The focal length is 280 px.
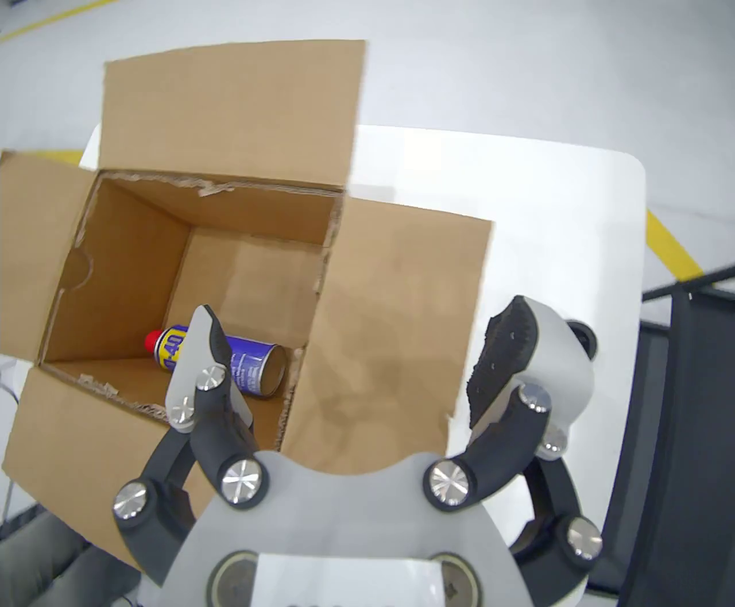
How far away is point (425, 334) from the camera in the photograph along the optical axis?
207mm

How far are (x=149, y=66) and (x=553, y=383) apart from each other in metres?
0.43

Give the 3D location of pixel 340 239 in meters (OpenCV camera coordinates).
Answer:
(-0.014, -0.043, 0.230)

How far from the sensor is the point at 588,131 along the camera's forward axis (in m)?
0.99

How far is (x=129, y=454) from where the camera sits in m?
0.23

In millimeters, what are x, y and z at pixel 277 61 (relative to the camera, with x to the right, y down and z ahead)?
(-71, -206, 235)

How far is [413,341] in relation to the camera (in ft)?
0.68

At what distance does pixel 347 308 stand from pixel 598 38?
1809 mm

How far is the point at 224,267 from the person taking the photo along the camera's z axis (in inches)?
16.65

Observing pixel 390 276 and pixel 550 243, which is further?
pixel 550 243

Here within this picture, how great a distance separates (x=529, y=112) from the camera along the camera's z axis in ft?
3.45

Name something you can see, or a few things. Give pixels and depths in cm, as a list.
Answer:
- can (253,362): 32.4 cm

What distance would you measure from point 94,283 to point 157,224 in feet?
0.36

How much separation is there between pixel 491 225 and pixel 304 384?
0.641 ft

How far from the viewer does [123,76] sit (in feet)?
0.92

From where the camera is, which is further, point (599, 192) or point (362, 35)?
point (362, 35)

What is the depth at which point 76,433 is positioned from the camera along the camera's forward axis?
0.24 metres

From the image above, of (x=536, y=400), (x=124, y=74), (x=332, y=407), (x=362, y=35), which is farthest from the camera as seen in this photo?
(x=362, y=35)
